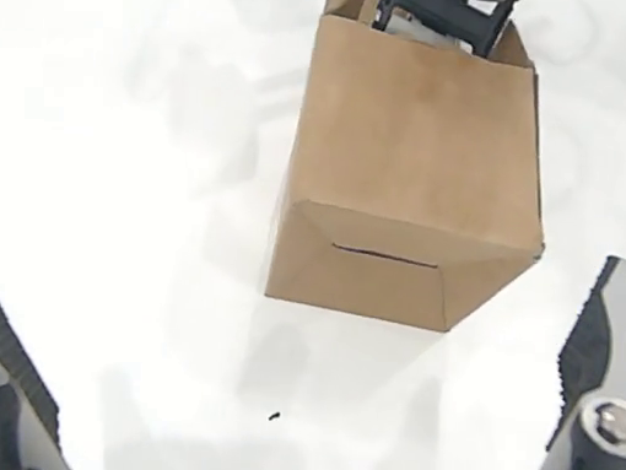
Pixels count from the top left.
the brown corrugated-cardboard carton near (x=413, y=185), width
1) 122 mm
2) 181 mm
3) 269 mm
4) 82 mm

4

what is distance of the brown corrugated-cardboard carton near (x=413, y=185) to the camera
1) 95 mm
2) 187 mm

2

